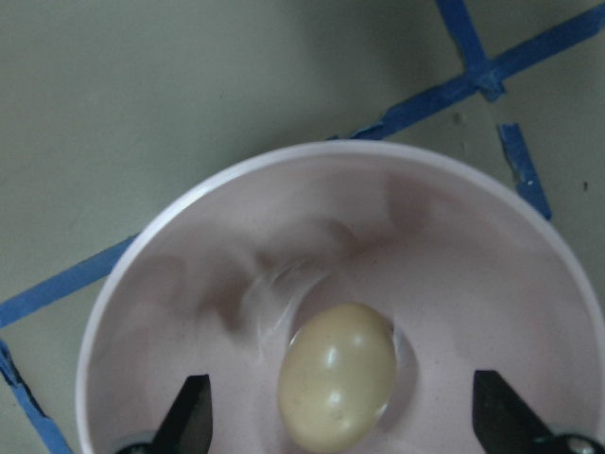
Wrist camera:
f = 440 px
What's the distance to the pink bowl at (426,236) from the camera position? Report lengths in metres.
0.16
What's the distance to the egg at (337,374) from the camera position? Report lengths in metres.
0.15
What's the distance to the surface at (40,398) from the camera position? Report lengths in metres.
0.19
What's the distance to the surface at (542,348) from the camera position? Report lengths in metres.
0.14
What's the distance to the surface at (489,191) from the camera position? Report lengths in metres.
0.11
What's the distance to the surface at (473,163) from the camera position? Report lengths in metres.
0.18
